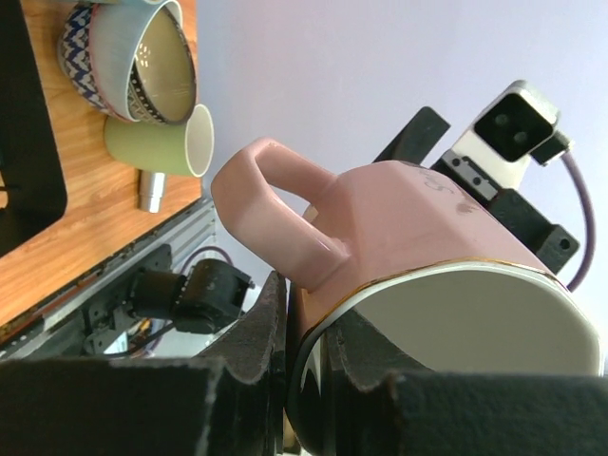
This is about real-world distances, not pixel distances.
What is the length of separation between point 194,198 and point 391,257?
26.51 inches

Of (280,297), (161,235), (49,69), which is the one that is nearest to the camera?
(280,297)

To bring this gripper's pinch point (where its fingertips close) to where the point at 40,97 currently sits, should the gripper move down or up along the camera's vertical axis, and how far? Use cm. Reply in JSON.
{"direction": "up", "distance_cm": 10.7}

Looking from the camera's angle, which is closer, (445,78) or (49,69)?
(49,69)

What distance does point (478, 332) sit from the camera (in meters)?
0.125

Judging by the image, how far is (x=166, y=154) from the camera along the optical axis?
1.453ft

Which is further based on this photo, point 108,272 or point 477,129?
point 108,272

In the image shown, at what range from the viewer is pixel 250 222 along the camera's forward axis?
0.095 m

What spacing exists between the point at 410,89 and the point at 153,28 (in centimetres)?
45.4

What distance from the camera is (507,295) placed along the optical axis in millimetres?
112

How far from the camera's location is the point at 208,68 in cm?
74.0

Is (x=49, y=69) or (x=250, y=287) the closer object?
(x=49, y=69)

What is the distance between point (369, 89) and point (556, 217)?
0.405m

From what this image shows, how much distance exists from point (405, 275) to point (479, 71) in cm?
70.6

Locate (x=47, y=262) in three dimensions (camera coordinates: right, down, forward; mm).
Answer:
(-245, 33, 392)

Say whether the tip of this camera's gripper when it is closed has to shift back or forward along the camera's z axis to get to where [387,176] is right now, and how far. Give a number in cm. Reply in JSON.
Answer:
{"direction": "back", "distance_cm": 1.9}

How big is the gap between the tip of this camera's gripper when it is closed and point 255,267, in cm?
73.0

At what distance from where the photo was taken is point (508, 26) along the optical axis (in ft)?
2.146

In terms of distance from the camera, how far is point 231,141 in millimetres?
779

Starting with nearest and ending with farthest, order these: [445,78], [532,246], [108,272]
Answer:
[532,246]
[108,272]
[445,78]

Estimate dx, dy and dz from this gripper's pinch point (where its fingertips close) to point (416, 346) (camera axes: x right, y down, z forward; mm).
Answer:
(35, 20, -17)

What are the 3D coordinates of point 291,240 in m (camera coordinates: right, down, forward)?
(-0.003, 0.003, 0.097)

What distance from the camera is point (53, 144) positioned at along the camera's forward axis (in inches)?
11.55

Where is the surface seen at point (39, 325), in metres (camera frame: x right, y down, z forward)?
(-0.253, 0.093, 0.392)

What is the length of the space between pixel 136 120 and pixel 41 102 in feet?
0.384

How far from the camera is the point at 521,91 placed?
26.8 centimetres

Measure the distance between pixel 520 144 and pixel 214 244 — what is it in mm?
674
